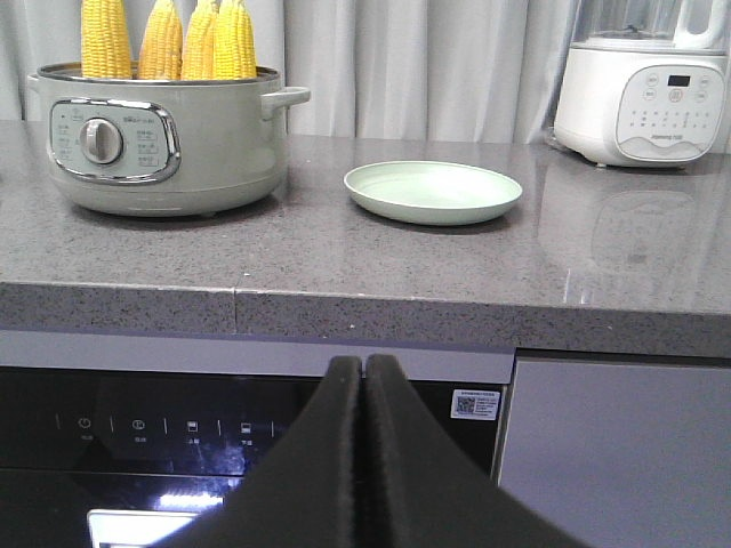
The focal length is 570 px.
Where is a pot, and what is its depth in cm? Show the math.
Position in the image: (138, 147)
Edge pixels: (165, 214), (169, 81)
Apparent span = √((169 - 165)² + (214 - 81)²) = 133 px
Real span ≈ 12.2 cm
Depth = focal length · real span / apparent span = 570 · 12.2 / 133 = 52.3 cm
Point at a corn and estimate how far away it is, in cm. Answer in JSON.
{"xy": [105, 34], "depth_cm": 60.1}
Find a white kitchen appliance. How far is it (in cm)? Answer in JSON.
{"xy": [643, 90], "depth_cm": 78.1}
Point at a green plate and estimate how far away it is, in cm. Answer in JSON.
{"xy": [423, 193], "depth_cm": 67.9}
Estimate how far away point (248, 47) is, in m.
0.64
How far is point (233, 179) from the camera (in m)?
0.55
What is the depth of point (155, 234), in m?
0.54
